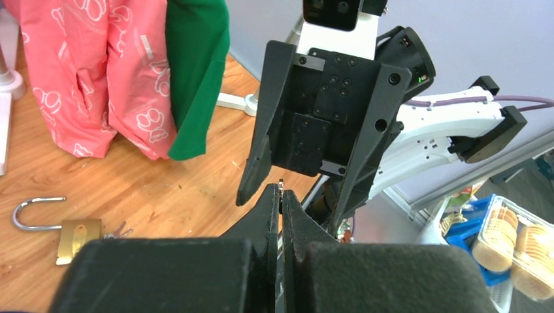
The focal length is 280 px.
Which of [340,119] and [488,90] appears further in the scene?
[488,90]

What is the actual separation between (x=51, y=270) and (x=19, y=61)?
40.4cm

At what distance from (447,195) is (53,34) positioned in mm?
926

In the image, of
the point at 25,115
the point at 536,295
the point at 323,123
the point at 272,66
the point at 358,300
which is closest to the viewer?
the point at 358,300

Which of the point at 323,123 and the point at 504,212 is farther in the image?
the point at 504,212

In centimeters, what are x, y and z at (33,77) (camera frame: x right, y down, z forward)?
(-35.3, -11.6, 39.6)

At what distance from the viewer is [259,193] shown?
0.637m

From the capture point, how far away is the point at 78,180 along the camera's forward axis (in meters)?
0.473

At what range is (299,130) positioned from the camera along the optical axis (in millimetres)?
230

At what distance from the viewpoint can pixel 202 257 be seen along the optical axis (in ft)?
0.108

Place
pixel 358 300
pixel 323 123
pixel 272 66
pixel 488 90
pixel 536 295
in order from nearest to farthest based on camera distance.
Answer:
pixel 358 300, pixel 272 66, pixel 323 123, pixel 488 90, pixel 536 295

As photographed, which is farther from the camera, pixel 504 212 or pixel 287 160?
pixel 504 212

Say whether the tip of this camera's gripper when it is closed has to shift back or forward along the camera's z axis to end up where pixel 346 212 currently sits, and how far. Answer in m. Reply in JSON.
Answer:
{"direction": "forward", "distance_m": 0.024}

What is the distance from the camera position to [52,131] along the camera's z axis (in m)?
0.457

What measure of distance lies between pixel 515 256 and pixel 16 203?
3.343 ft

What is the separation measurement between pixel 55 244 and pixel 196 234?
0.210m

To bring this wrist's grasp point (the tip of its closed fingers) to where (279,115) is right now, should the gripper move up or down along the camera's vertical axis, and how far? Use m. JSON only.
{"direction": "up", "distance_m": 0.051}

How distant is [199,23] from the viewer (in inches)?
13.73

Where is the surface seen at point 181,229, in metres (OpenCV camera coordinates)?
(-0.183, 0.128, 0.516)

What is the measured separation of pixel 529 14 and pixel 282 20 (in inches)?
21.81

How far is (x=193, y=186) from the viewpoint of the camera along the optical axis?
22.51 inches

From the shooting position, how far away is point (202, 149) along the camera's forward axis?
0.467 meters

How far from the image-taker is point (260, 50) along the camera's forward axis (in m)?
0.882

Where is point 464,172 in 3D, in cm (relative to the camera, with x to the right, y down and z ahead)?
(49.5, 3.5, 75.7)

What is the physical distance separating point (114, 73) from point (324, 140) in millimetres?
292

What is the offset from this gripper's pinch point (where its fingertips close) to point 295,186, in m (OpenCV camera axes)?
(0.035, 0.048, 0.558)

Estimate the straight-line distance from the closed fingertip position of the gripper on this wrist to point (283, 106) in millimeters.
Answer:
87
